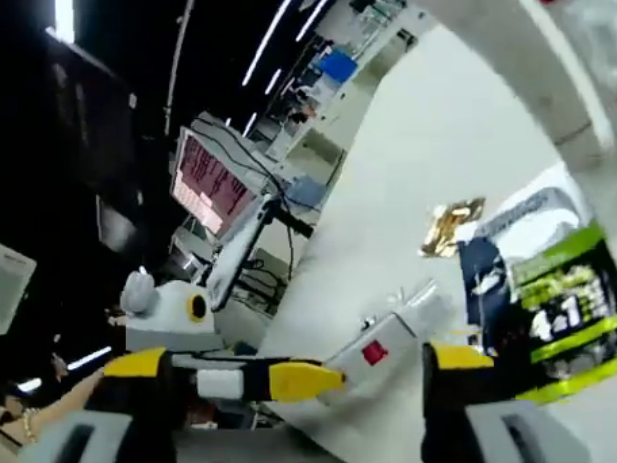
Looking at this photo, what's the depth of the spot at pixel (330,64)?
Depth: 250.1 centimeters.

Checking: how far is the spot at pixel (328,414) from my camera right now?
It's about 23.7 centimeters away.

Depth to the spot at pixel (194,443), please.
Looks like 20.0 centimeters.

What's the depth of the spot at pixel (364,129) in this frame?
Estimated at 77.4 centimeters.

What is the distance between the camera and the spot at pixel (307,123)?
The depth is 326.2 centimeters.

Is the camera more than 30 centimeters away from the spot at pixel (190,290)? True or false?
False

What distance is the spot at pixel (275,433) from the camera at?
26.0 centimeters, roughly.

